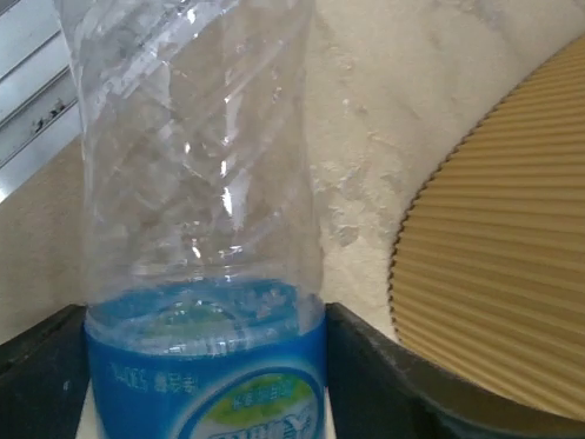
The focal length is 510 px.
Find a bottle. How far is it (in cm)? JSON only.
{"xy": [185, 14], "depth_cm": 14.5}
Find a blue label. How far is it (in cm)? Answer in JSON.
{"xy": [212, 420], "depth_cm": 11.1}
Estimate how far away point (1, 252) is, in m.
0.145
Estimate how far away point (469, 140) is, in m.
0.201
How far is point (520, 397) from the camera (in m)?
0.146
